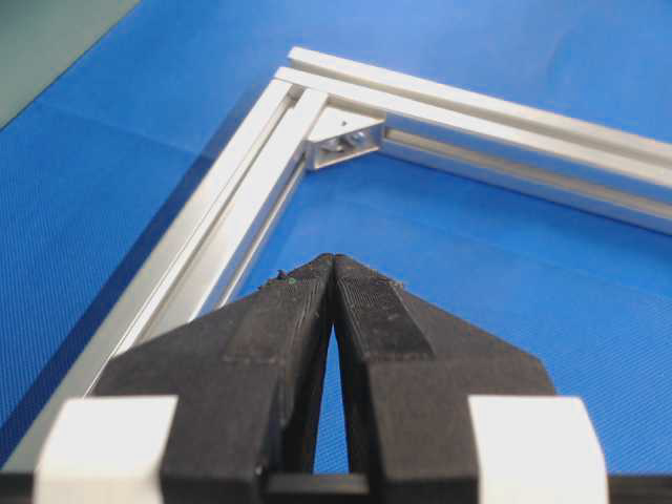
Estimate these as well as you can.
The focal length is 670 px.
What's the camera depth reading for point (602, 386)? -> 23.7 cm
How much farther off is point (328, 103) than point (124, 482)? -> 22.9 cm
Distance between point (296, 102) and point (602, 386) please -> 16.8 cm
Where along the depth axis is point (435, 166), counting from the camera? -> 29.7 cm
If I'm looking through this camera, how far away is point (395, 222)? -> 28.0 cm
